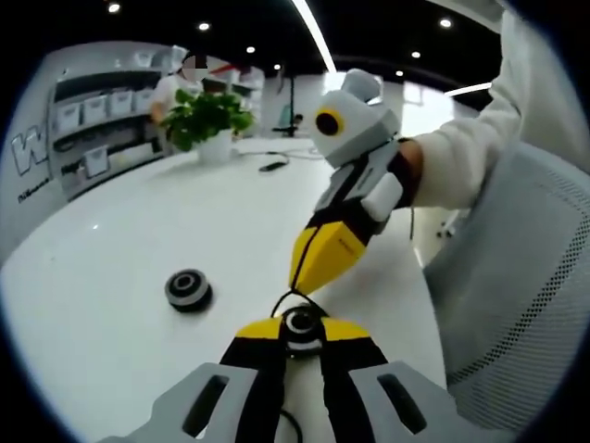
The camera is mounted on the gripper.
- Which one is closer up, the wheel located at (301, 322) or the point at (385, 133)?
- The wheel located at (301, 322).
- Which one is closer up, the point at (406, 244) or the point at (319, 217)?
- The point at (319, 217).
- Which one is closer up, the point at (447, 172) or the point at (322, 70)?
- The point at (447, 172).
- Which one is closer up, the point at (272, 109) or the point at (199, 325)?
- The point at (199, 325).
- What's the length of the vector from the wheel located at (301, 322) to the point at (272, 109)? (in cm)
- Around 549.3 centimetres.
